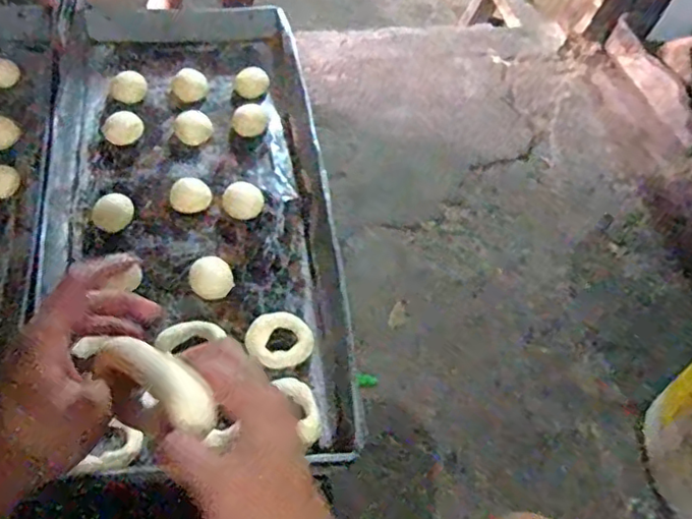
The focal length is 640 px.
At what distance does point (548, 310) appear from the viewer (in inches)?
43.97

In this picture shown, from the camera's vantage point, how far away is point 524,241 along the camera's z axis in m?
1.189

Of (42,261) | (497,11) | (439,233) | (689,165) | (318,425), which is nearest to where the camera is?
(318,425)

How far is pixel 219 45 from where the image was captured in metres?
1.149

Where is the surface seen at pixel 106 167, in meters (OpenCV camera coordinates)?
(-0.378, -0.146, 0.975)

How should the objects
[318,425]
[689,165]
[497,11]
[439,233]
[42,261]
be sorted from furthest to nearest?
1. [497,11]
2. [689,165]
3. [439,233]
4. [42,261]
5. [318,425]

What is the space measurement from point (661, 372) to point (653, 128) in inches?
23.05

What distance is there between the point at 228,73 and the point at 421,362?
1.987 ft

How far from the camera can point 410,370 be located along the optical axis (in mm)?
1010

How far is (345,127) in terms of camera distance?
127.6cm

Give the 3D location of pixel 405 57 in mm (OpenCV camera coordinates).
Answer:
(125, -439, 1427)

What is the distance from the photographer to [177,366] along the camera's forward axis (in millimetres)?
347

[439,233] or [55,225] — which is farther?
[439,233]

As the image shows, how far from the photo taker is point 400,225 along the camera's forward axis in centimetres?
117.9

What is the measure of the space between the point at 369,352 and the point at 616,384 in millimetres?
377

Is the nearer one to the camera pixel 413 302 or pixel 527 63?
pixel 413 302

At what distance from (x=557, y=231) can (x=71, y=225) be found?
2.768 feet

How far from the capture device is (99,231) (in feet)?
2.895

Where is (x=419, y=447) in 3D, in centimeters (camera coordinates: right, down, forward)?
(10.5, 27.4, 94.6)

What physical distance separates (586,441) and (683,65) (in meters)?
0.856

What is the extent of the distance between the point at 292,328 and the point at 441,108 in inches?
27.64

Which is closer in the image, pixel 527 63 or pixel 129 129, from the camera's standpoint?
pixel 129 129

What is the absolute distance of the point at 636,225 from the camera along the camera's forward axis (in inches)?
49.24
